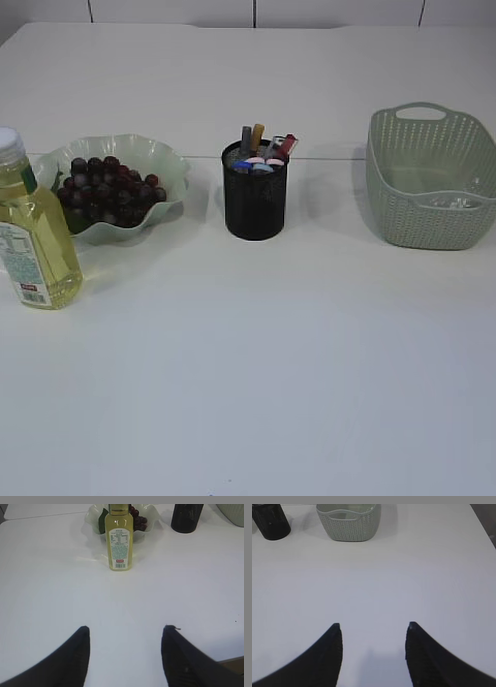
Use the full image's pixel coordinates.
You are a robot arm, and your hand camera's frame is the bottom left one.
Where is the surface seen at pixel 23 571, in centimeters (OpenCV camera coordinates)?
(-25.5, -4.5, 49.2)

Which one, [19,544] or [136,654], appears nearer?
[136,654]

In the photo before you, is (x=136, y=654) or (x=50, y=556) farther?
(x=50, y=556)

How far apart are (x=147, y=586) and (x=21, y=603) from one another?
0.293 m

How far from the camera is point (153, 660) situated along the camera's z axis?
345mm

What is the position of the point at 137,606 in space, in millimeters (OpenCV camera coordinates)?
(33, 39, 418)

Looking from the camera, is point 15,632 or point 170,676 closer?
point 170,676

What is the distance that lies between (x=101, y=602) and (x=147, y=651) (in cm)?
14.8

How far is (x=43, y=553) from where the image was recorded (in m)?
0.535

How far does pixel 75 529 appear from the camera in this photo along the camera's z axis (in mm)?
610

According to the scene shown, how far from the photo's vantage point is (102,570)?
1.610 feet

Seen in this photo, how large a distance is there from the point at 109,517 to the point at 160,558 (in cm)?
19.4

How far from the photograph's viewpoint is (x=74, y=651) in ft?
0.289

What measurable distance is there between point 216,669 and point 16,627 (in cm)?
41.2

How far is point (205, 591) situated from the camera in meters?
0.443

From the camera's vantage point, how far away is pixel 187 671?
0.078m

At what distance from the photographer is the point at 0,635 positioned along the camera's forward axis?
1.255 ft
